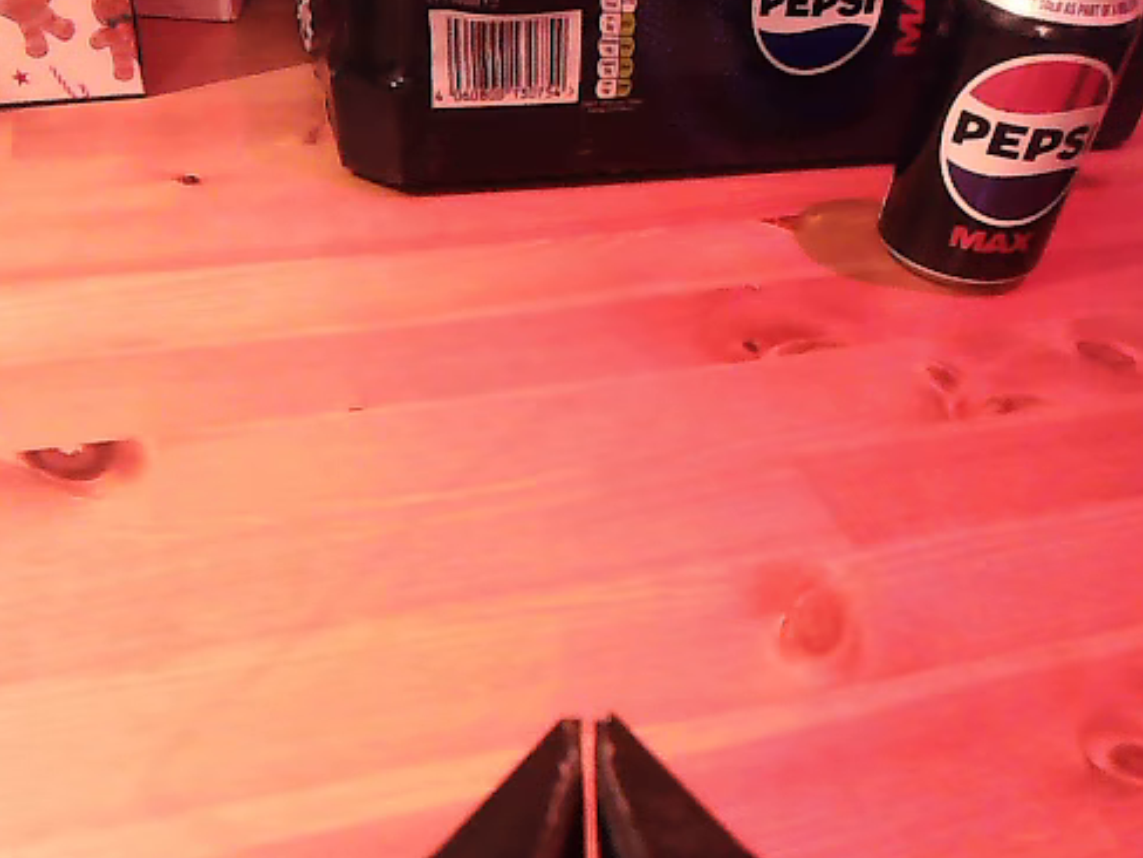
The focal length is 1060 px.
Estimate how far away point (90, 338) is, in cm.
35.7
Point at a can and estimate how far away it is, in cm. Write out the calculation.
Position in the image: (1038, 31)
Edge pixels: (930, 77), (1091, 141)
Size in the image = √((1091 - 930)² + (141 - 77)²) = 173 px
Actual size ≈ 5.8 cm
Distance = focal length · actual size / size in the image = 1060 · 5.8 / 173 = 35.5 cm
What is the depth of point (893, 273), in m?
0.40
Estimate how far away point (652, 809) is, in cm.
10.4
